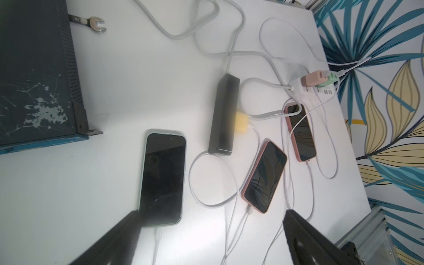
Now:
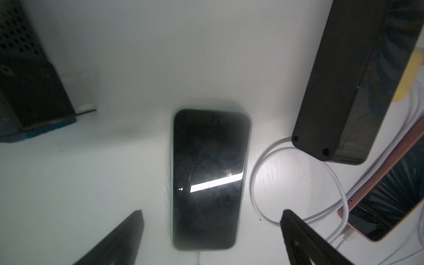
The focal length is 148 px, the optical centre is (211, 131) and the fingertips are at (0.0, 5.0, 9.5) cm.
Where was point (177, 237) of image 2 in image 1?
[142, 217]
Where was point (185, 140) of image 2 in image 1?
[152, 150]
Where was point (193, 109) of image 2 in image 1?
[157, 133]
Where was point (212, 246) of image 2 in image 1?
[164, 222]
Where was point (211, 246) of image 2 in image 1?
[164, 222]
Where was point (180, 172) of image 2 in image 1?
[148, 169]
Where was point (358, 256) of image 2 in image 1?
[258, 226]
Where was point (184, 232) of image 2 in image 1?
[147, 213]
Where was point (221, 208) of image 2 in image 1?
[170, 194]
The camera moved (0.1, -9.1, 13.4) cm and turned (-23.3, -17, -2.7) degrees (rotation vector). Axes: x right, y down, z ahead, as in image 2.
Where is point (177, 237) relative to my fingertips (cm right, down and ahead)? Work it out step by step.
Same point in image 1: (142, 217)
Lens distortion: small
With the camera's turn undone = (142, 217) rotated by (23.3, 17, 2.7) degrees = (194, 143)
Disparity in y = 143 - 237 = -94 px
Pixels from centre = 143 - 131 = 12 px
Depth = (focal length · move down - pixels from centre · move ahead) / disparity = (148 · (-9.1) - 12 · 13.4) / (-94) = (-1346.8 - 160.8) / (-94) = -1507.6 / (-94) = 16.0 cm
Right of the camera ≈ -3.7 cm
Down from the camera ≈ 10.7 cm
Offset = (right, down, depth) - fingertips = (-3.7, 10.7, 16.0) - (0.0, 5.0, 9.5) = (-3.7, 5.7, 6.5) cm
Would the fingertips close on that exact spot? no
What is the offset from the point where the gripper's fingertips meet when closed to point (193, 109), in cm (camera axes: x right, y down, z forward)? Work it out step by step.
Same point in image 1: (157, 133)
Lens distortion: small
With the camera's turn undone = (157, 133) rotated by (23.3, 17, 2.7) degrees = (203, 69)
Disparity in y = 69 - 109 = -40 px
Pixels from centre = 69 - 131 = -62 px
Depth = (focal length · move down - pixels from centre · move ahead) / disparity = (148 · (-9.1) - (-62) · 13.4) / (-40) = (-1346.8 - (-830.8)) / (-40) = -516 / (-40) = 12.9 cm
Right of the camera = (x - centre x) · depth / focal length = (193 - 211) · 12.9 / 148 = -1.6 cm
Down from the camera = (y - centre y) · depth / focal length = (109 - 131) · 12.9 / 148 = -1.9 cm
Offset = (right, down, depth) - fingertips = (-1.6, -1.9, 12.9) - (0.0, 5.0, 9.5) = (-1.6, -6.9, 3.4) cm
Would the fingertips close on that exact spot? no
